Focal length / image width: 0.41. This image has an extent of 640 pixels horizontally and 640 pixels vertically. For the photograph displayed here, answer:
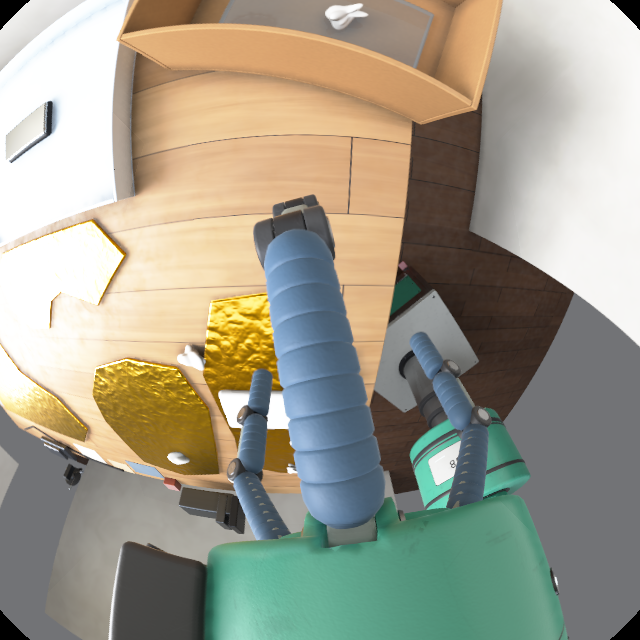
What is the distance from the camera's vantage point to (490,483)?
0.458 m

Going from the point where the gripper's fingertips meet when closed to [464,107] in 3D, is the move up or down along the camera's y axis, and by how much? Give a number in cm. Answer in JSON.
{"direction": "up", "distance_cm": 22.4}

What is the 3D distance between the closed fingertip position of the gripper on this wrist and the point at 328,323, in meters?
0.130

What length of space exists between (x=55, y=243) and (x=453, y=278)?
1547 millimetres

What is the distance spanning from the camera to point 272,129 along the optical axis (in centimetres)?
29.6

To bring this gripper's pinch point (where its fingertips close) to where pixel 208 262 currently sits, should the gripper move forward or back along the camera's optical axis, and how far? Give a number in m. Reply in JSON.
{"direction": "forward", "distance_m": 0.221}

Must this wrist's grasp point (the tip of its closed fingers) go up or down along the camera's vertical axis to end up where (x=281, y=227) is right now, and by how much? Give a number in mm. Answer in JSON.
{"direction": "up", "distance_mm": 21}

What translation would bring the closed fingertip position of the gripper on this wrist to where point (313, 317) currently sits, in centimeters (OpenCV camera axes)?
(-0.8, 0.0, -13.0)

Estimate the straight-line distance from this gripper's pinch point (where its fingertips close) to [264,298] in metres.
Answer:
0.276

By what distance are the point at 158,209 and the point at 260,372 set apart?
0.342 metres

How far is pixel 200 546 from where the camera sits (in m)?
1.543

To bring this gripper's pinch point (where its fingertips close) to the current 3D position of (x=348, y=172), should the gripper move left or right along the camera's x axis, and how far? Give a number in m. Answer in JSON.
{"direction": "right", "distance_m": 0.035}

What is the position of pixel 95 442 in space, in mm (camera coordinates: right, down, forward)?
(-963, 526, 732)

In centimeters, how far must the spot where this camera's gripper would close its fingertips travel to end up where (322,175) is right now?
26.5

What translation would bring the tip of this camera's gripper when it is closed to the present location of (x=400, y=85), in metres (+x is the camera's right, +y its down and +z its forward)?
(0.080, -0.254, 0.015)

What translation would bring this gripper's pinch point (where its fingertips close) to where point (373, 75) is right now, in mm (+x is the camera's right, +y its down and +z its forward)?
(50, -262, 11)

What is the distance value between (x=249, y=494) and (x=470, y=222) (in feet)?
4.457

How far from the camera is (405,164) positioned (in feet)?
1.086

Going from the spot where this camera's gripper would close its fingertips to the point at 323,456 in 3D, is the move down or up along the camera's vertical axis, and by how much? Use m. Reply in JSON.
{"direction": "down", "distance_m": 0.022}

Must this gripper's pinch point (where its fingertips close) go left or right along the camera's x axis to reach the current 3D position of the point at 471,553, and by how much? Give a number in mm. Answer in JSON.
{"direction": "right", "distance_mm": 18}
